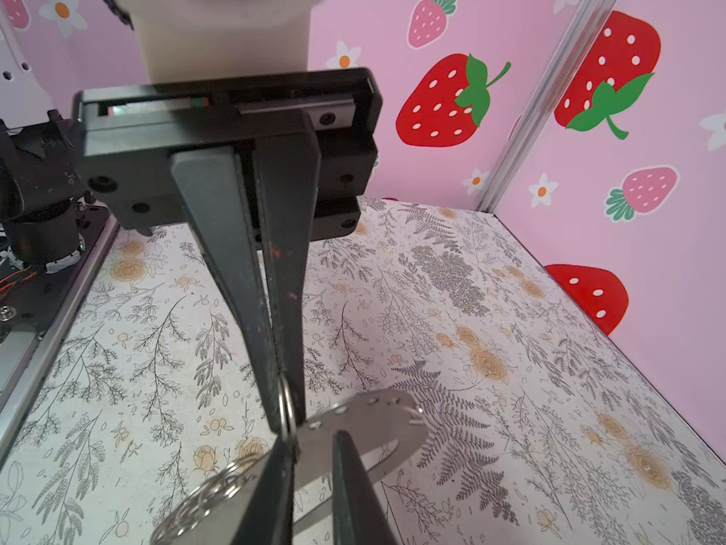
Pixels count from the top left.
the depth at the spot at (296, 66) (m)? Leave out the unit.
0.12
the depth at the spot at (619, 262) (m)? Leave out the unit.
0.61
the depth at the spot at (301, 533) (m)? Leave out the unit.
0.26
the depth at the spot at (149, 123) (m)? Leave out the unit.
0.09
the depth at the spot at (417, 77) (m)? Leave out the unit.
0.65
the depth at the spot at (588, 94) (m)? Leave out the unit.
0.67
